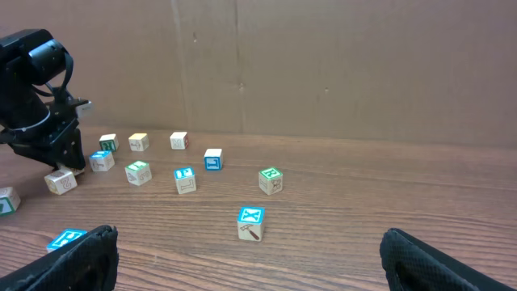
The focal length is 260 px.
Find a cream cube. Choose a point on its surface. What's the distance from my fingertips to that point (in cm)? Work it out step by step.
Where the fingertips would meet: at (255, 240), depth ≈ 9.5 cm
Cream cube: at (139, 175), depth ≈ 45.3 cm
Ahead = object depth - fingertip depth = 45.3 - 9.5 = 35.8 cm
Right of the fingertips ≈ -20.2 cm
Down from the fingertips ≈ 1.8 cm
Distance = √(ahead² + right² + down²) = √(35.8² + (-20.2)² + 1.8²) = 41.1 cm
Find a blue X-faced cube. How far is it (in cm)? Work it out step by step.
Location: (214, 153)
Opposite edges: (213, 149), (213, 170)
Size in the image = 170 - 149 = 21 px
Real size ≈ 3.9 cm
Distance from the camera = focal length × real size / size in the image = 260 × 3.9 / 21 = 48.3 cm
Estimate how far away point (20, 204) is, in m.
0.42
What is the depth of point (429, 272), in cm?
7.3
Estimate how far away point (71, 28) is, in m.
0.64
